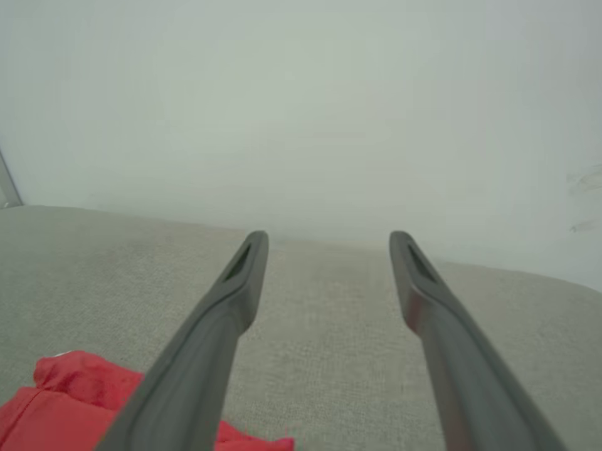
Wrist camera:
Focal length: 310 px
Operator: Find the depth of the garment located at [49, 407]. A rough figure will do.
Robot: 213mm
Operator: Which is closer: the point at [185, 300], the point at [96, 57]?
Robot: the point at [185, 300]
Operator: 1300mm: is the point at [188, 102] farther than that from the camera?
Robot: no
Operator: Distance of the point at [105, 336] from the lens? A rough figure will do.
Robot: 312mm
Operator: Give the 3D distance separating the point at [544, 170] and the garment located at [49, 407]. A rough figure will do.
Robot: 706mm
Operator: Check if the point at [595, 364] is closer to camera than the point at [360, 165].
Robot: yes
